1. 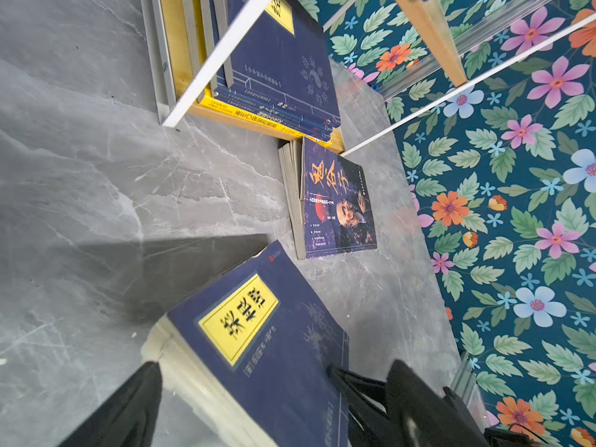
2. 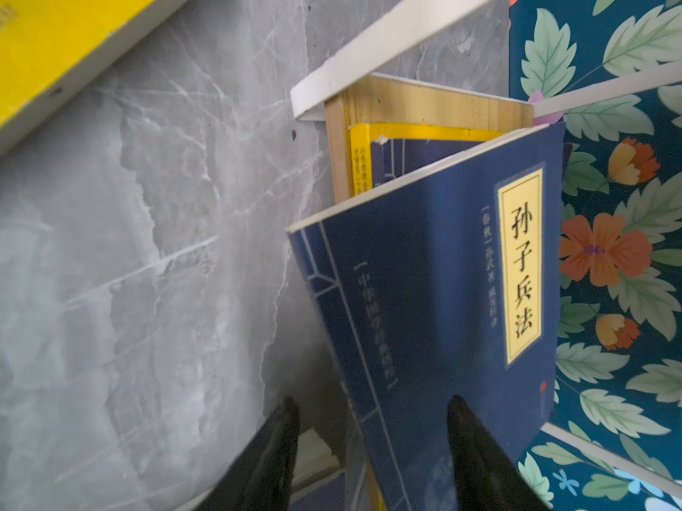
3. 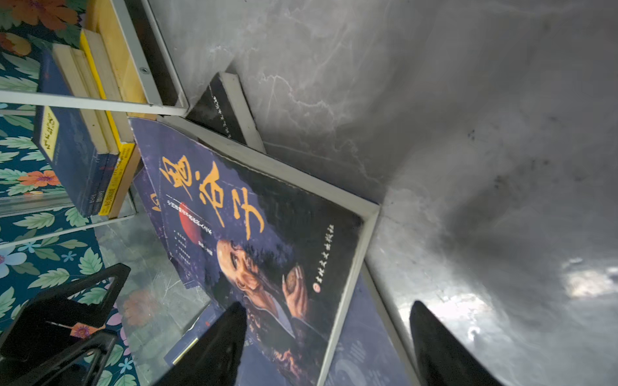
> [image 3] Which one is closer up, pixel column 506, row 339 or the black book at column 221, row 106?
Should be pixel column 506, row 339.
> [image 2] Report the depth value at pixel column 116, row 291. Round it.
It's about 5 in away.
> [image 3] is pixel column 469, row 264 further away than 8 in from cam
no
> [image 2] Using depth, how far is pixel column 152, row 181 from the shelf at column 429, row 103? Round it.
They're about 5 in apart.
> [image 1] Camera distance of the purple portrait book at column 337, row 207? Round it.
I'd say 17 in.
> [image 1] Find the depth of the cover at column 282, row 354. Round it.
The depth is 7 in.
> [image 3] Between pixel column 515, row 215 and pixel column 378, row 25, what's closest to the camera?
Pixel column 515, row 215.
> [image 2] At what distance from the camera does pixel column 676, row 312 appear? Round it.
Estimated at 9 in.
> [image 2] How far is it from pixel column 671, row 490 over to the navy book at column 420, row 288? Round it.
That's roughly 11 in.
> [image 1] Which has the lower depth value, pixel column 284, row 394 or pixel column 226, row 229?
The nearer one is pixel column 284, row 394.
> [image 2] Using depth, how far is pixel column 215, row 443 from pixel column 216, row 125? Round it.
Best guess: 5 in.
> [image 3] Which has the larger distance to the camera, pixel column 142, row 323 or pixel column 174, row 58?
pixel column 142, row 323
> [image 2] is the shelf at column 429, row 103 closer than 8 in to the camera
yes
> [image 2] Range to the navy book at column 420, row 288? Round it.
The navy book at column 420, row 288 sits about 4 in away.
